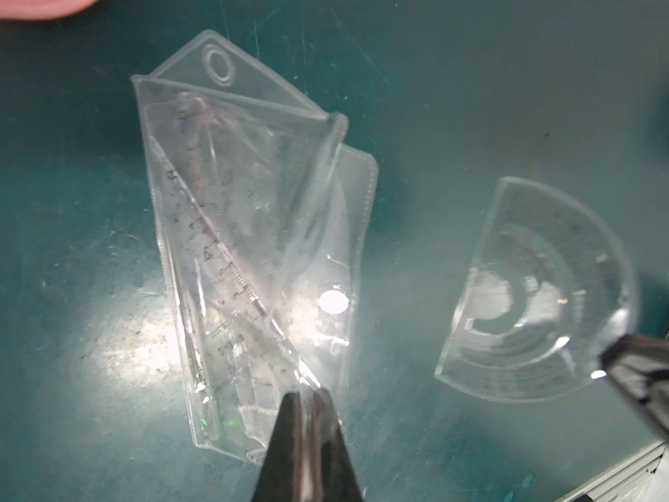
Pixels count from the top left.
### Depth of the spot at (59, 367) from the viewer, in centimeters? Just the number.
13.0

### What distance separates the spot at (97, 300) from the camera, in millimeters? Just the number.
128

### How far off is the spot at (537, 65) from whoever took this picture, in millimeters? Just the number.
198

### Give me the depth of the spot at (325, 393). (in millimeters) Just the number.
93

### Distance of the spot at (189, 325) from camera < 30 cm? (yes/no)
yes

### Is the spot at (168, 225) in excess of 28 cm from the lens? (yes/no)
no

